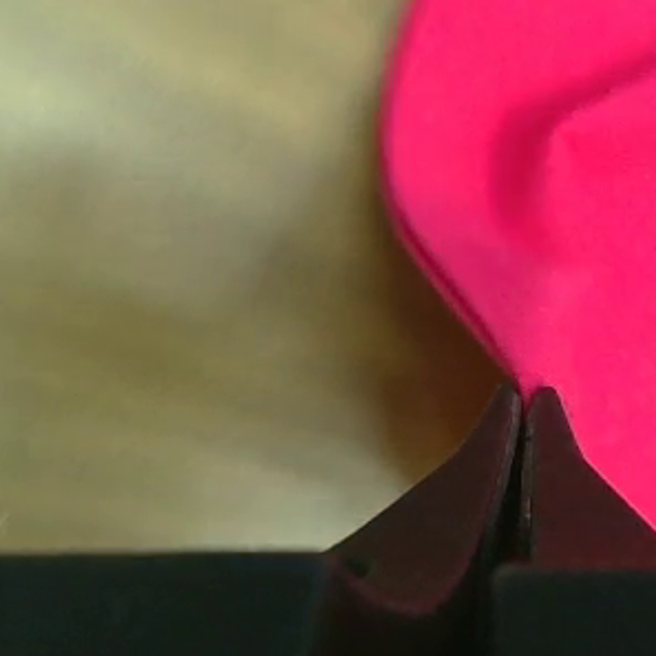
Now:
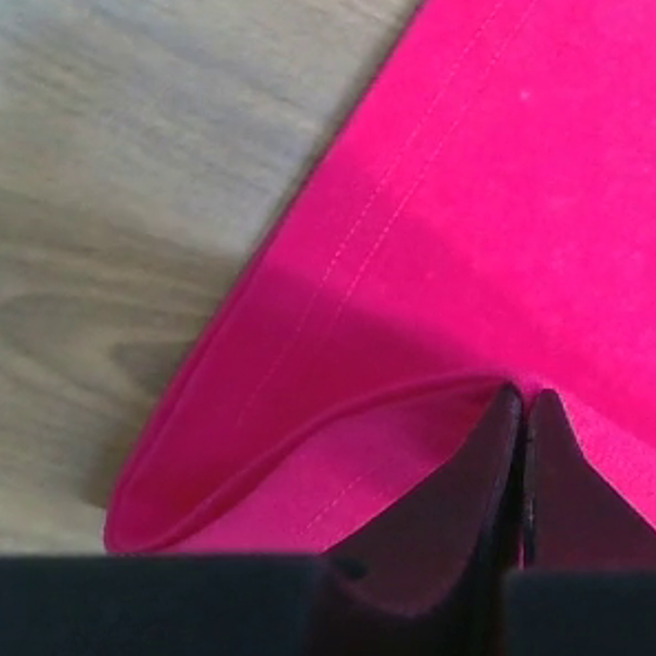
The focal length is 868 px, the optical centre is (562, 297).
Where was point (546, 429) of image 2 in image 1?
on the gripper
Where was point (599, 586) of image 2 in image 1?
on the gripper
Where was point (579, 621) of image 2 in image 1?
on the gripper
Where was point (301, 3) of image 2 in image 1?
out of view
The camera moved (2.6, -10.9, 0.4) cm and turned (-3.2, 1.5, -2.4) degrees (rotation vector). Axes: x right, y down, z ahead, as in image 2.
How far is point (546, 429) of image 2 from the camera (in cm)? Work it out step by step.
In image 1: it moves with the camera, so can't triangulate
Depth ≈ 11.9 cm
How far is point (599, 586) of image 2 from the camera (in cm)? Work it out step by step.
In image 1: it moves with the camera, so can't triangulate
Depth ≈ 3.2 cm
